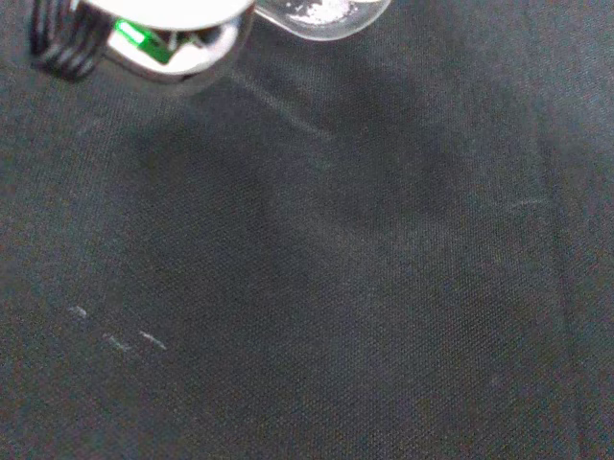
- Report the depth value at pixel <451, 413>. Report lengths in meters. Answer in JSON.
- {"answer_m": 0.129}
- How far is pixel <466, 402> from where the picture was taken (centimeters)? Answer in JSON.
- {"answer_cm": 13.1}
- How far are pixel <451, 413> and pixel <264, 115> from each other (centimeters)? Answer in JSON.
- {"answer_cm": 8.2}
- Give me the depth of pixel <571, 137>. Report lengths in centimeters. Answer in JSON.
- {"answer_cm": 17.2}
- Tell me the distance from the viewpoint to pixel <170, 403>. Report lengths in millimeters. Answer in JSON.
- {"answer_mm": 114}
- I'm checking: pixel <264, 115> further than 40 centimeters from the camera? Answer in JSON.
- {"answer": false}
